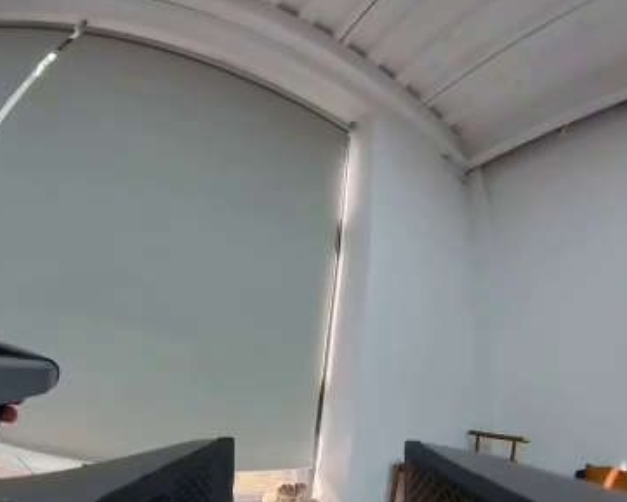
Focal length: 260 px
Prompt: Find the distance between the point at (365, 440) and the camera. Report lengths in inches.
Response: 32.5 in

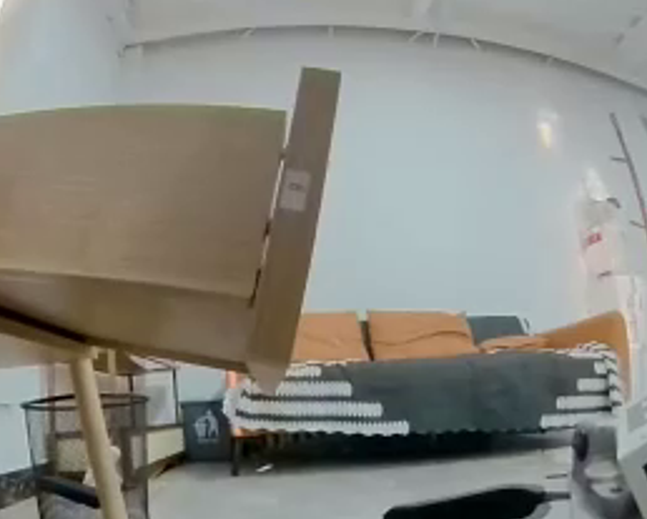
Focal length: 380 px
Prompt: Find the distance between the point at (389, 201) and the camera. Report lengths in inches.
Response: 90.8 in

